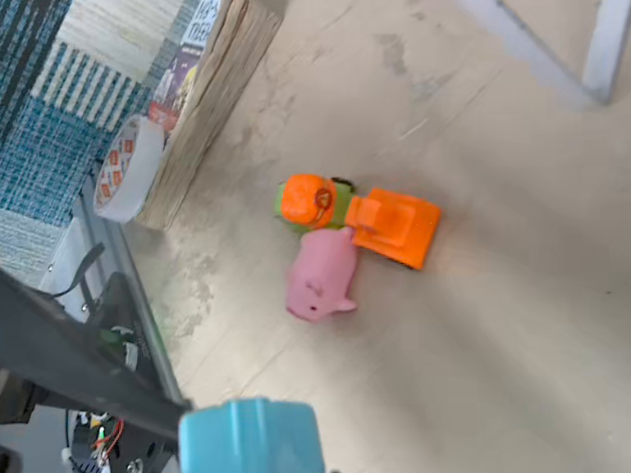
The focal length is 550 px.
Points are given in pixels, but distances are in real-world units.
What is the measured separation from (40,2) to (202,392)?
447 mm

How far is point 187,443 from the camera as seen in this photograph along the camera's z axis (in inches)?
3.86

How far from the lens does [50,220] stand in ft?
2.263

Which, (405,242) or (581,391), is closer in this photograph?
(581,391)

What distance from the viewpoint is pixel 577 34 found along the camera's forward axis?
243mm

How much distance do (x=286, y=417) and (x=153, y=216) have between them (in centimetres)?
38.3

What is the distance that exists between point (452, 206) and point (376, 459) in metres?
0.112

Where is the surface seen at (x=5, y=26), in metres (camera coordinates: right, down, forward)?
(-0.338, -0.214, 0.558)

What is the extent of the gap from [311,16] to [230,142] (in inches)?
4.30

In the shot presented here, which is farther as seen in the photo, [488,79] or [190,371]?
[190,371]

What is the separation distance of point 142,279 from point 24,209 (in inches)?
11.38

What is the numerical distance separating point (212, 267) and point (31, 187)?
0.383 meters

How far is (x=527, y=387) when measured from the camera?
0.722 ft

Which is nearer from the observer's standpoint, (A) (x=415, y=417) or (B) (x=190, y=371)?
(A) (x=415, y=417)

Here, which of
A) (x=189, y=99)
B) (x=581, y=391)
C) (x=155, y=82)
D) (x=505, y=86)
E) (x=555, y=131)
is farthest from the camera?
(x=155, y=82)

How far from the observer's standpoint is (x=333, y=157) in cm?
33.8

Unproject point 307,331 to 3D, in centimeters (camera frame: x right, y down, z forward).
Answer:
(-0.7, 4.9, 31.4)

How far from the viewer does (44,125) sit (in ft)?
2.058

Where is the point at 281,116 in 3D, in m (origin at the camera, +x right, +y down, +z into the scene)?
(-0.026, -0.081, 0.390)

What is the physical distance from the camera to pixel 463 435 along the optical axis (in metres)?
0.233

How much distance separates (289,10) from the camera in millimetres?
423

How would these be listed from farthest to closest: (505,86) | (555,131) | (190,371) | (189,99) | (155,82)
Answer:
(155,82) → (189,99) → (190,371) → (505,86) → (555,131)

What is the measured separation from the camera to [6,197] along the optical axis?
2.127 ft
